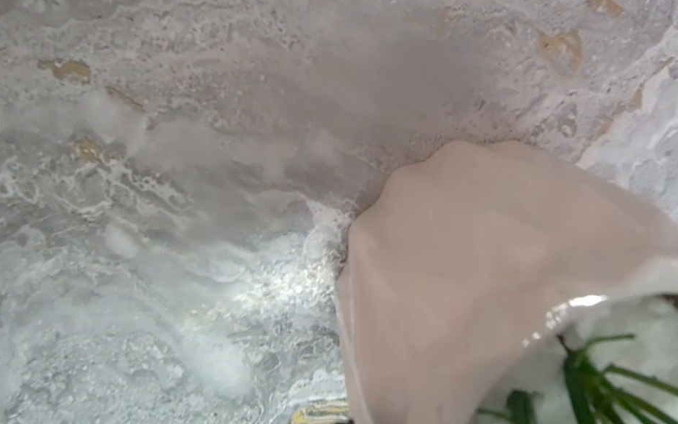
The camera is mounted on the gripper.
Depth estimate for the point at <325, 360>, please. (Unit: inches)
6.6 inches.
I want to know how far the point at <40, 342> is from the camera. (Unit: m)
0.156 meters.
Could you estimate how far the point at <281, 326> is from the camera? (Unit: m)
0.162 meters.
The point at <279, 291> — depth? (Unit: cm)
15.8 centimeters.
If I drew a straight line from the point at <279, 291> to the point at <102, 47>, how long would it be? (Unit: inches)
3.2 inches.
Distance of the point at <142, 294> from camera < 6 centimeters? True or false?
False.
